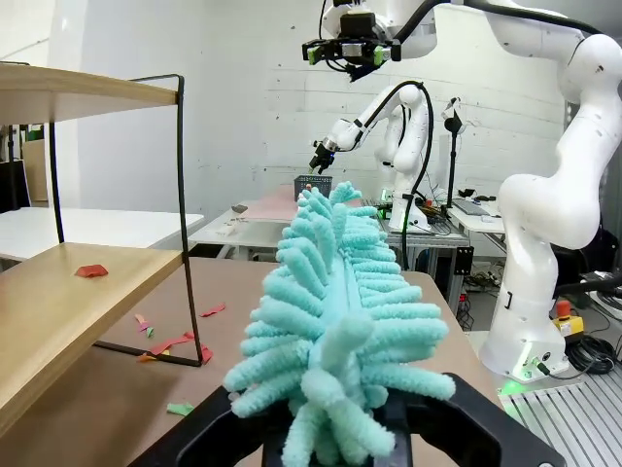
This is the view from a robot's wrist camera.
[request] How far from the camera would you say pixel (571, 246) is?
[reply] ~0.49 m
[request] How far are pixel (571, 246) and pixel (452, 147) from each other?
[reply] ~1.61 m
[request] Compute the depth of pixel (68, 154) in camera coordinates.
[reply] ~1.46 m
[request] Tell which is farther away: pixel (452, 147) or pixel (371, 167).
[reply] pixel (371, 167)
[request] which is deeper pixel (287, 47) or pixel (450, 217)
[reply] pixel (287, 47)
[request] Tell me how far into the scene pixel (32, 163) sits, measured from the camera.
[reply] ~1.55 m
